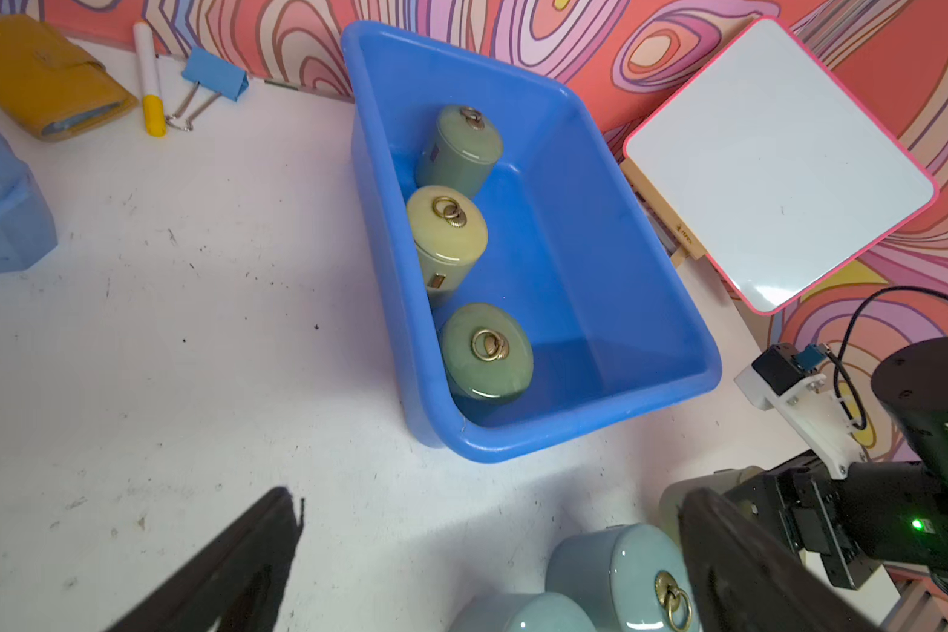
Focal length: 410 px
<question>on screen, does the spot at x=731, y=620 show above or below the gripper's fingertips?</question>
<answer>The spot at x=731, y=620 appears below the gripper's fingertips in the picture.</answer>
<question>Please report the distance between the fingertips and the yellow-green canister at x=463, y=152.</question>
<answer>Looks like 37.7 cm.</answer>
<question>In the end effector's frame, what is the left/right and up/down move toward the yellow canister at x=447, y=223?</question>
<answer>It's 3.5 cm left and 2.7 cm down in the gripper's frame.</answer>
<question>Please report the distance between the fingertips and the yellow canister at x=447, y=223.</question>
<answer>Looks like 27.2 cm.</answer>
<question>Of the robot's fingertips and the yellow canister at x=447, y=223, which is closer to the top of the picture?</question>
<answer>The yellow canister at x=447, y=223 is nearer the top of the picture than the robot's fingertips.</answer>
